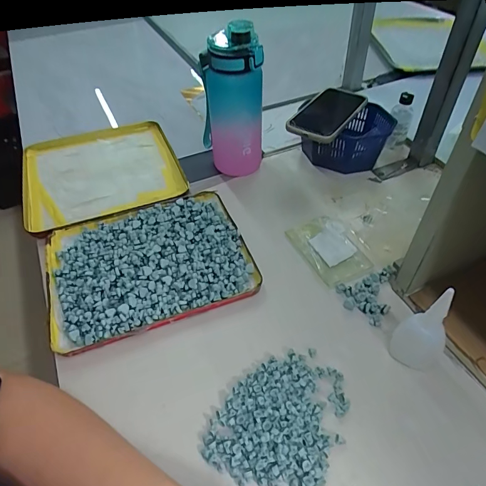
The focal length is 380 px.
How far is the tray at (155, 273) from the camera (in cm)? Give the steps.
Opposite edges: (48, 320), (253, 258)
Actual size ≈ 27.6 cm
Apparent size = √((253 - 48)² + (320 - 258)²) = 214 px
Distance from the camera = focal length · actual size / apparent size = 380 · 27.6 / 214 = 49.0 cm
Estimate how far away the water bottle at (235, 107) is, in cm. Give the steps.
Opposite edges: (231, 21), (231, 176)
Actual size ≈ 23.4 cm
Apparent size = 176 - 21 = 155 px
Distance from the camera = focal length · actual size / apparent size = 380 · 23.4 / 155 = 57.4 cm
